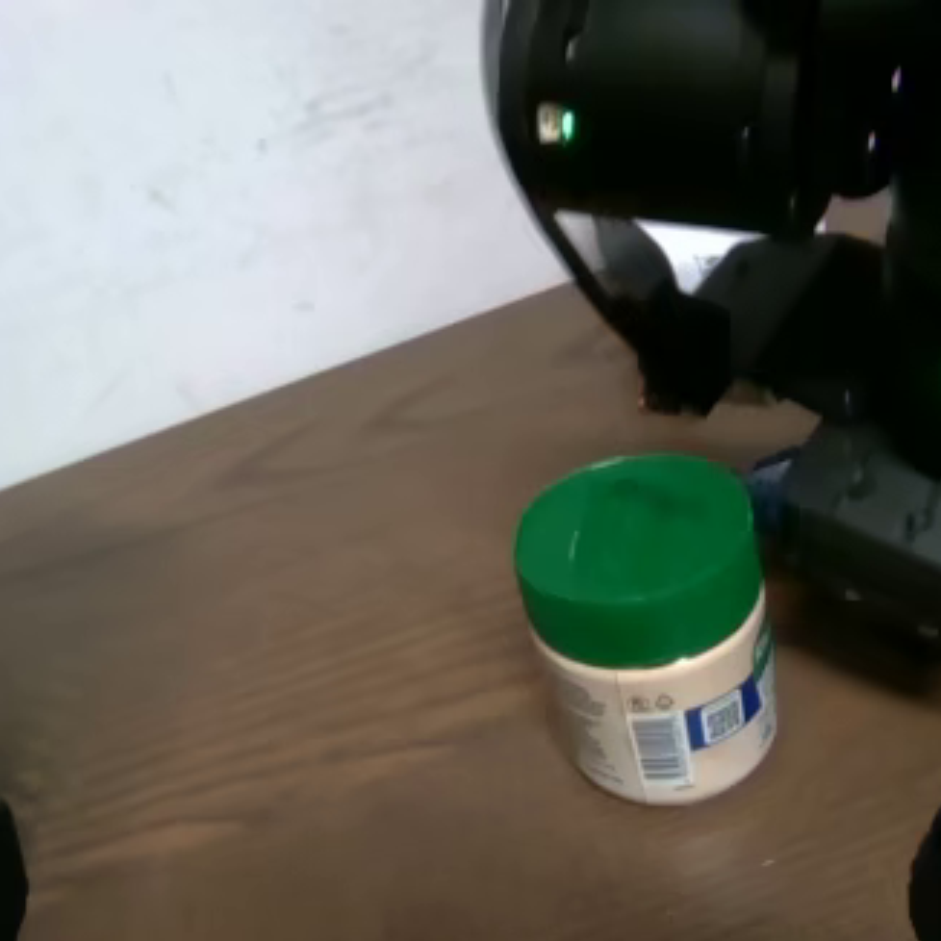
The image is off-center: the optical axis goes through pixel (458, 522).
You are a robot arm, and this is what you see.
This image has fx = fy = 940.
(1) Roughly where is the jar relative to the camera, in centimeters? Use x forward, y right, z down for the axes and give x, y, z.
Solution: (23.6, 4.6, 1.7)
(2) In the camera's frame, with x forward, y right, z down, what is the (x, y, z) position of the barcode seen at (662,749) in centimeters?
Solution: (26.0, 5.6, 6.3)
